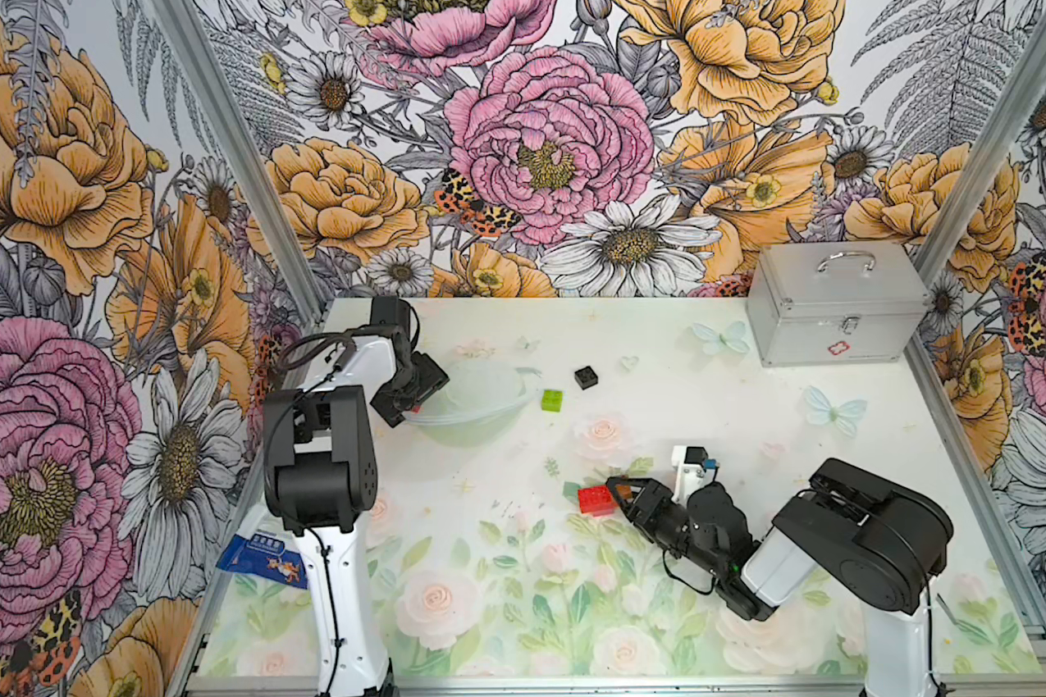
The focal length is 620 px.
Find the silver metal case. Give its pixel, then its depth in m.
(835, 302), 1.053 m
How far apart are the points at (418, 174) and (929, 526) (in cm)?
89.9
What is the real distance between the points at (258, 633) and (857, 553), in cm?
77.2
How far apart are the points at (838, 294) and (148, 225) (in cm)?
102.1
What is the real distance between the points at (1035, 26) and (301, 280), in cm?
126.4
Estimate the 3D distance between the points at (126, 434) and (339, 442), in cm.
36.8
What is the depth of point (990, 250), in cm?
103.1
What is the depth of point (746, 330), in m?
1.206
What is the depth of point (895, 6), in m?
0.859
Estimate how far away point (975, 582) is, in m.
0.891
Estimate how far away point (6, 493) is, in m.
0.606
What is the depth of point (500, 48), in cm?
89.5
